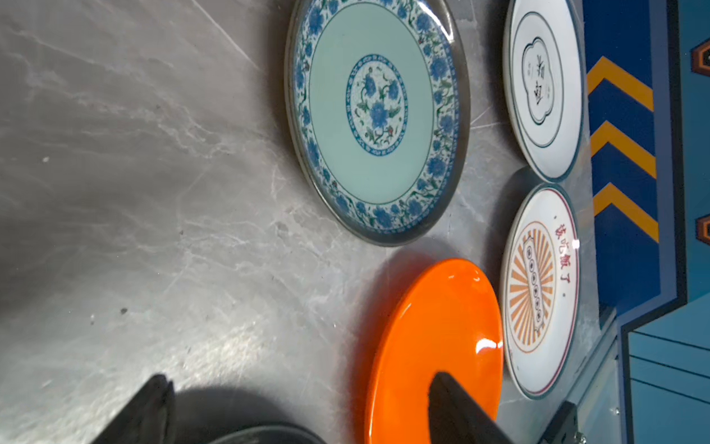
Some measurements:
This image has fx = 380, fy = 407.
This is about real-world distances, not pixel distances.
pixel (x=299, y=54) / pixel (x=131, y=197) distance: 92 millimeters
pixel (x=297, y=417) / pixel (x=204, y=34) distance: 173 millimeters
pixel (x=685, y=137) / pixel (x=101, y=358) distance: 656 millimeters
pixel (x=131, y=197) depth estimate: 127 millimeters
pixel (x=685, y=137) camera range: 530 millimeters
pixel (x=265, y=102) z-depth: 166 millimeters
viewer distance to pixel (x=299, y=54): 163 millimeters
farthest of pixel (x=101, y=358) and pixel (x=297, y=417): pixel (x=297, y=417)
